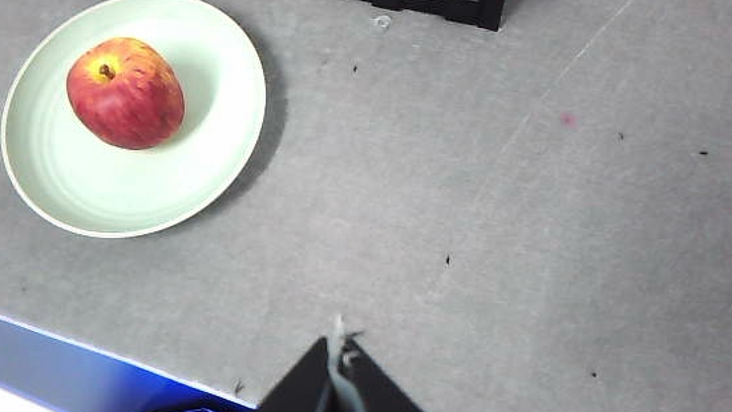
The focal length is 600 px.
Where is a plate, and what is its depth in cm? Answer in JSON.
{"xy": [97, 189], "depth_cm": 44.6}
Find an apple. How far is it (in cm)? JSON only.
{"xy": [124, 92], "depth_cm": 38.8}
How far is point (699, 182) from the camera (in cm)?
40.1
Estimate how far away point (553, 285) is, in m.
0.392
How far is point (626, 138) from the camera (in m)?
0.416
